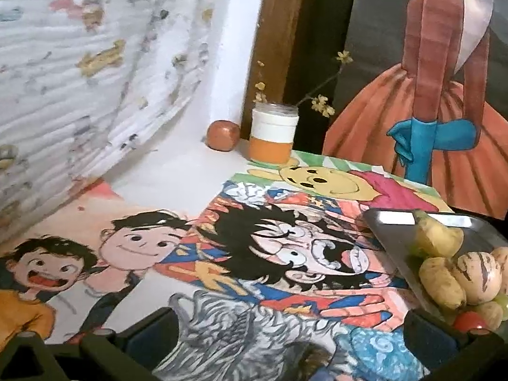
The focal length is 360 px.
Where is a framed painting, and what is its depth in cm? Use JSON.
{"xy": [444, 52], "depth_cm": 78.5}
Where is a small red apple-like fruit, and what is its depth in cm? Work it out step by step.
Pixel: (222, 136)
Opposite edges: (206, 133), (238, 138)
Size in the image = √((238 − 206)² + (138 − 133)²) = 32 px
Real size ≈ 6.2 cm
Depth = focal length × real size ÷ size in the image = 360 × 6.2 ÷ 32 = 69.8 cm
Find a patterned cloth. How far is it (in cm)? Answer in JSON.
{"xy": [25, 62], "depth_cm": 18.1}
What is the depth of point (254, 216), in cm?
41.0
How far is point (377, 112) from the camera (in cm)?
87.2
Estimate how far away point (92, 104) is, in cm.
28.2
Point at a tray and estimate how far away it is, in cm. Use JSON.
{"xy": [386, 218], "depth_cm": 45.9}
